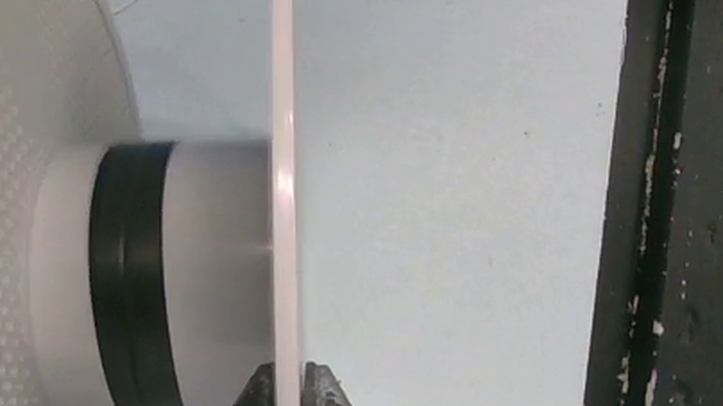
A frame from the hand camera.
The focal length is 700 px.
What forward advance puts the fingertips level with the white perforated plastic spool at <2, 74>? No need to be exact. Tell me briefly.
Estimated 6 cm.

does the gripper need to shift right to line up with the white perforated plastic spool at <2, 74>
nope

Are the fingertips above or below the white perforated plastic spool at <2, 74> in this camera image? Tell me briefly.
In the camera image, the fingertips are below the white perforated plastic spool at <2, 74>.

